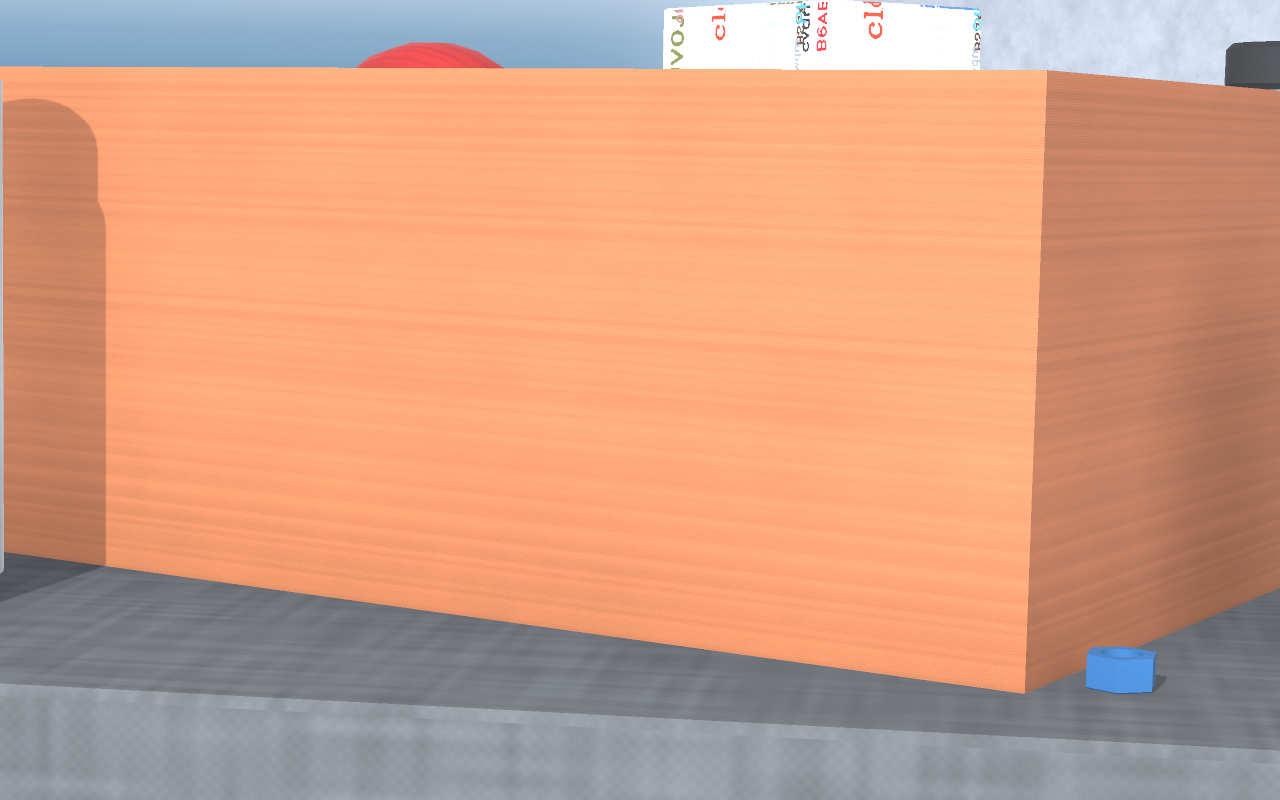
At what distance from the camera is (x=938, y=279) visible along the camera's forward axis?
50.8 centimetres

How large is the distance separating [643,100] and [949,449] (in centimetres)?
9.9

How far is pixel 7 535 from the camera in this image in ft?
2.125

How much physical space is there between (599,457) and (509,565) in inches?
1.35

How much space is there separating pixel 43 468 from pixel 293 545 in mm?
80

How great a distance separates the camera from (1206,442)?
1.912 ft

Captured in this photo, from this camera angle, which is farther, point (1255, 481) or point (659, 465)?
point (1255, 481)

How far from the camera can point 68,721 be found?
491 mm

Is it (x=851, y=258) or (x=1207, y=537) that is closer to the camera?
(x=851, y=258)

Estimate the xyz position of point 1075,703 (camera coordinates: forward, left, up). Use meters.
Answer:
(0.497, -0.083, -0.058)

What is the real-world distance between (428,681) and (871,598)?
90 millimetres

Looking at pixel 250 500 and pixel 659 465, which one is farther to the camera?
pixel 250 500

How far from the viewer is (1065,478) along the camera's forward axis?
1.688ft

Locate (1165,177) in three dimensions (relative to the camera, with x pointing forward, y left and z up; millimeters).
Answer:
(550, -111, 47)

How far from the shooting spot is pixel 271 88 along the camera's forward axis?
1.945 feet

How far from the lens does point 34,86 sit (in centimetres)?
63.2

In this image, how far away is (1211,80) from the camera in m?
5.204

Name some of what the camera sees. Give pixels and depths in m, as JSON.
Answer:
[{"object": "nut", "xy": [1121, 670], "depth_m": 0.505}]
